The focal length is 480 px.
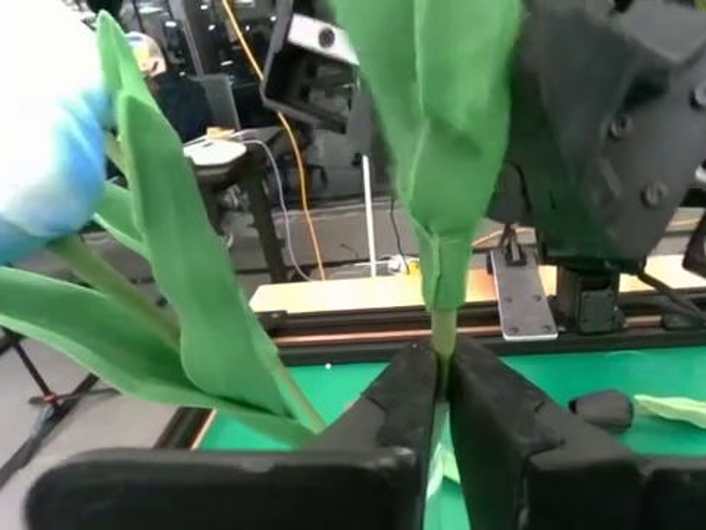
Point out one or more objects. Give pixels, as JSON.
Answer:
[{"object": "thin green stem", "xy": [440, 315]}]

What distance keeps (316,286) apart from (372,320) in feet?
0.43

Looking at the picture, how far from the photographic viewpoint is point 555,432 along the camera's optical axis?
6.0cm

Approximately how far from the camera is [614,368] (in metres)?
0.40

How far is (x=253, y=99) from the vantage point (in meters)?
2.97

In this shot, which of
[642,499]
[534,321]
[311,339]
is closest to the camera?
[642,499]

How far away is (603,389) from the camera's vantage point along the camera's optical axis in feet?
1.16

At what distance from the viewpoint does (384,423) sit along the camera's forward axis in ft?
0.21

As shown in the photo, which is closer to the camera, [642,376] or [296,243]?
[642,376]

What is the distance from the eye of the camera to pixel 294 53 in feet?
0.53

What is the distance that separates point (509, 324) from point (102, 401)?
1861 mm

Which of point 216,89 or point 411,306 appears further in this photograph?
point 216,89

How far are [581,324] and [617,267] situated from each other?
0.201ft

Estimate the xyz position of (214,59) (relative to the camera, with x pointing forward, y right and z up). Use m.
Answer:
(2.937, -0.821, 1.226)

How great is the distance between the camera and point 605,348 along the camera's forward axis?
16.56 inches

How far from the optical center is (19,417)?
6.236 ft

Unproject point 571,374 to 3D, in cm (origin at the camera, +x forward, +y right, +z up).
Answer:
(40.7, 19.5, -9.8)
